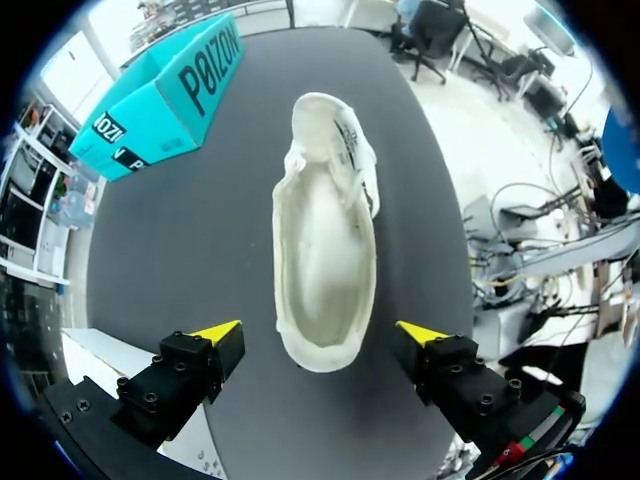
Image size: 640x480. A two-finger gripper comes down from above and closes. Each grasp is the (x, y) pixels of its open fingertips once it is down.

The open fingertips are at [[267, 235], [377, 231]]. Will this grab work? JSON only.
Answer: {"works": true}

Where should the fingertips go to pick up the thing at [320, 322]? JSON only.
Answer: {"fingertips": [[270, 260], [377, 255]]}

